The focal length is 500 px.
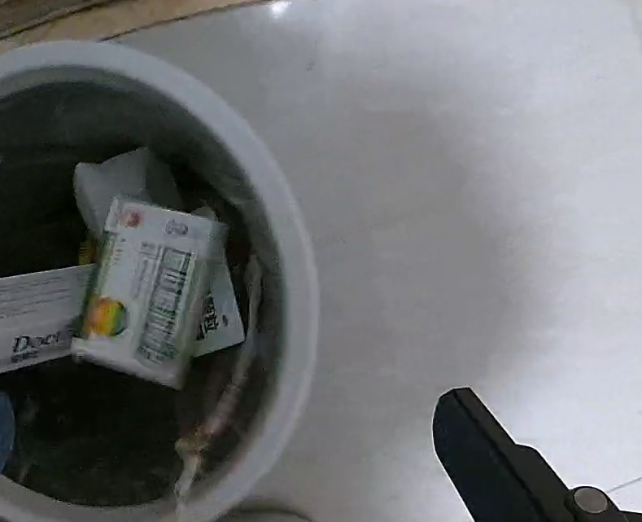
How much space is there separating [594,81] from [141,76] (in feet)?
1.575

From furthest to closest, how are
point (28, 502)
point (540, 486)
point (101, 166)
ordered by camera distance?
point (101, 166)
point (28, 502)
point (540, 486)

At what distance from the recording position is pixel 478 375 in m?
0.488

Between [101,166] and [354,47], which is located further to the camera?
[354,47]

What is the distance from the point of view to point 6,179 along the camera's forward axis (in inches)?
10.67

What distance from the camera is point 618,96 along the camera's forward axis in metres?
0.469

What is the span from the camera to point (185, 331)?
0.264 meters

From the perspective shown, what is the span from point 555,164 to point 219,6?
374 mm

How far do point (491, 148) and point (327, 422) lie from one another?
31.3cm

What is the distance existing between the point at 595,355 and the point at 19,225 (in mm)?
561

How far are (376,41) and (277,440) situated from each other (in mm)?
392

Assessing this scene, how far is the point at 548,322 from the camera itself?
0.485 metres

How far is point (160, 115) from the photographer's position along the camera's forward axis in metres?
0.241

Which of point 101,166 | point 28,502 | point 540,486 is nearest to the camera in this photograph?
point 540,486

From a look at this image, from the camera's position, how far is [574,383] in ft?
1.612

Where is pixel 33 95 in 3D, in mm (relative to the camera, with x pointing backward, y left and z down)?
(-220, 145, -87)

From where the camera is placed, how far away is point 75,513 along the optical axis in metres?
0.217

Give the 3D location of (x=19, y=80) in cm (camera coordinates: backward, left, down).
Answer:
(-20.3, 14.4, -9.0)

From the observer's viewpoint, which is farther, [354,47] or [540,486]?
[354,47]

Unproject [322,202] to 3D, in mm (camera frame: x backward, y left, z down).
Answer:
(-471, -2, -55)

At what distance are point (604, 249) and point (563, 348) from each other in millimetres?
113

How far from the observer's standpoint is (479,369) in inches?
19.19

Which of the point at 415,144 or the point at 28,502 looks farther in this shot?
the point at 415,144
